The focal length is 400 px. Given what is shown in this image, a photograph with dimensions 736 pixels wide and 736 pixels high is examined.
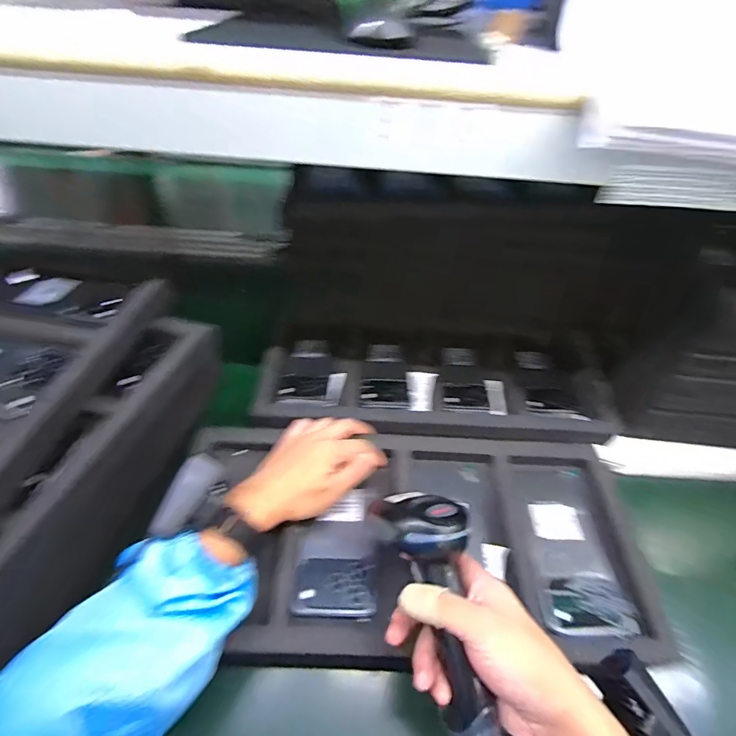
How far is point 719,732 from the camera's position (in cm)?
41.6

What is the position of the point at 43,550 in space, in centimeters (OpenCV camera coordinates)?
(-26.1, 14.7, 31.9)

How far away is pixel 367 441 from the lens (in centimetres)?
46.3

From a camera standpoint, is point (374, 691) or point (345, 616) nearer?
point (345, 616)

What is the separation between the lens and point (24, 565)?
306 millimetres

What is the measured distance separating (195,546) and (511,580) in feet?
0.995

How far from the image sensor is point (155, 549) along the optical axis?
0.323 meters

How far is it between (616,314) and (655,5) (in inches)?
18.21

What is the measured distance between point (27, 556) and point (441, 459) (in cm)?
38.6

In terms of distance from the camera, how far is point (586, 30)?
33.9 centimetres

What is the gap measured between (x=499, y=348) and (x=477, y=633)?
1.456 ft

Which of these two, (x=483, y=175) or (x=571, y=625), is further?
(x=571, y=625)

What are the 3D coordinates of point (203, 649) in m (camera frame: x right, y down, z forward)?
(-0.122, 0.210, 0.295)

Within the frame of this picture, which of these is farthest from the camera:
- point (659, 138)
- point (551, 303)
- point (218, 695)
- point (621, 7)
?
point (551, 303)

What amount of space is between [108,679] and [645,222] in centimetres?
87.4

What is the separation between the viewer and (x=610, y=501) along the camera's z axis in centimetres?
44.0

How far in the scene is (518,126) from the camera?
0.286 m

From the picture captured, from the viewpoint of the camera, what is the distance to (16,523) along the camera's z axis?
1.005 feet

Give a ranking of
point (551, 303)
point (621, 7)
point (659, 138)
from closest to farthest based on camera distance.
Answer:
point (659, 138), point (621, 7), point (551, 303)

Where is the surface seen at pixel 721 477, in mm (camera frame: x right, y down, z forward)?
(473, 146, 531)

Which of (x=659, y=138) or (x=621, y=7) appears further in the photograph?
(x=621, y=7)

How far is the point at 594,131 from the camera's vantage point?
26.7 cm
